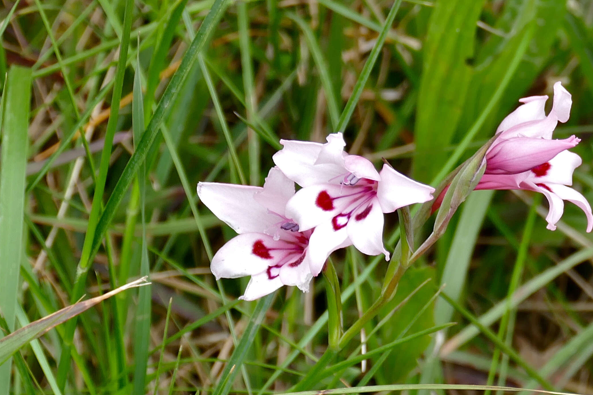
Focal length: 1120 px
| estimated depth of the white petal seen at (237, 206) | 316 millimetres. |
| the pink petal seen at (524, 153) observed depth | 293 millimetres. |
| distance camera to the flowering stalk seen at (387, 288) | 310 millimetres. |
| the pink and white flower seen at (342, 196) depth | 300 millimetres. |
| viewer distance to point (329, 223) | 290 millimetres. |
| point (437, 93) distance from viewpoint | 460 millimetres. |
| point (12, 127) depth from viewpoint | 352 millimetres. |
